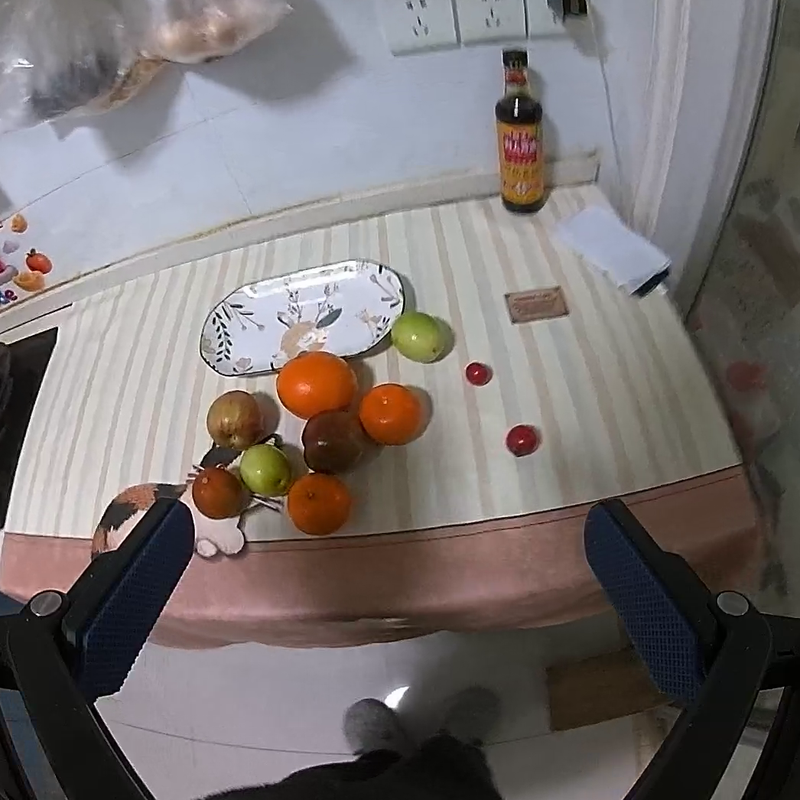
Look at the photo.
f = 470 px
Spin the picture a full turn in its own plane. Which side of the smaller orange at pixel (389, 411) is the dark reddish fruit at pixel (521, 439) on then, left or right?
=> Right.
Would a person facing the camera need to reach to their right to get the soy sauce bottle at pixel (521, 159)?
=> No.
Trimming the image upward from its lower edge, which of the soy sauce bottle at pixel (521, 159) or the large orange at pixel (317, 380) is the first to be trimmed off?
=> The large orange.
